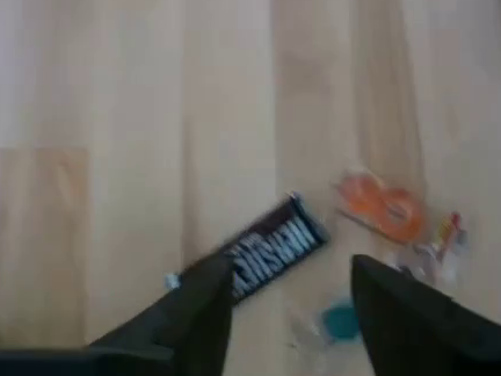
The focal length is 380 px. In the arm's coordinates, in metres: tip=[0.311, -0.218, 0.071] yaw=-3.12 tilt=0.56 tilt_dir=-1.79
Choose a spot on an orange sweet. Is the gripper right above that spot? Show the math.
Orange sweet: at (382, 207)
Spot straight below the gripper: (262, 272)
Error right in the image ≈ 0.061 m
Error up in the image ≈ 0.032 m
Image right, in the arm's axes = (cos(yaw), sin(yaw)) = (cos(-3.12), sin(-3.12)) = (-1.000, -0.022)
Image up, in the arm's axes = (-sin(yaw), cos(yaw)) = (0.022, -1.000)
Move = error right × image right + error up × image up = 0.061 × (-1.000, -0.022) + 0.032 × (0.022, -1.000) = (-0.060, -0.033) m
Target = tip + move = (0.311, -0.218) + (-0.060, -0.033) = (0.251, -0.251) m
Length of the move = √((-0.060)² + (-0.033)²) = 0.068 m
Lined up (within 0.02 m)? 0.068 ≥ 0.02, so no
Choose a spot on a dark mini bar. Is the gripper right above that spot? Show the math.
Dark mini bar: at (277, 247)
Spot straight below the gripper: (262, 272)
Error right in the image ≈ 0.006 m
Error up in the image ≈ 0.011 m
Image right, in the arm's axes = (cos(yaw), sin(yaw)) = (cos(-3.12), sin(-3.12)) = (-1.000, -0.022)
Image up, in the arm's axes = (-sin(yaw), cos(yaw)) = (0.022, -1.000)
Move = error right × image right + error up × image up = 0.006 × (-1.000, -0.022) + 0.011 × (0.022, -1.000) = (-0.006, -0.011) m
Target = tip + move = (0.311, -0.218) + (-0.006, -0.011) = (0.305, -0.229) m
Length of the move = √((-0.006)² + (-0.011)²) = 0.013 m
Lined up (within 0.02 m)? 0.013 < 0.02, so yes
